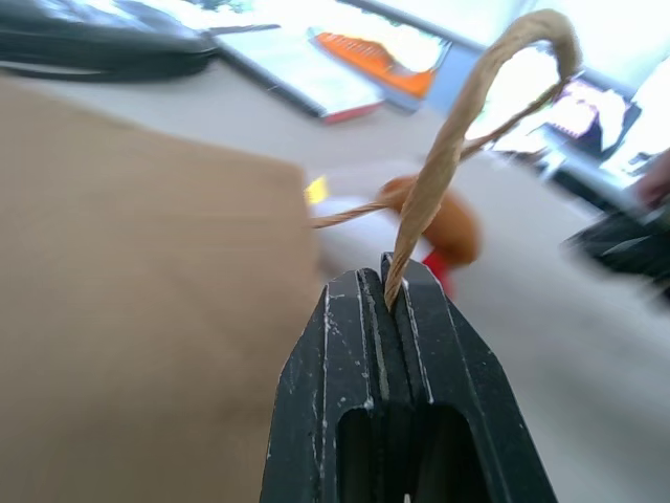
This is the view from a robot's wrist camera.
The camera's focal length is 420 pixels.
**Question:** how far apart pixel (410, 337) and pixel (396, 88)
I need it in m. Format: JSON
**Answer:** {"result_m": 0.688}

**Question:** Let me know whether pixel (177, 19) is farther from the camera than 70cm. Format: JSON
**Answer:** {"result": false}

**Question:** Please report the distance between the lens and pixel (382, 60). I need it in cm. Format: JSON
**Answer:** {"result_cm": 70.3}

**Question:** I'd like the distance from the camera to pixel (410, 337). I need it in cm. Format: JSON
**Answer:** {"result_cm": 6.5}

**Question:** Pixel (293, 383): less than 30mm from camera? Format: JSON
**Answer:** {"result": false}

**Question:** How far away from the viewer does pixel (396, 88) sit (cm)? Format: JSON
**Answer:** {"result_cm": 68.4}

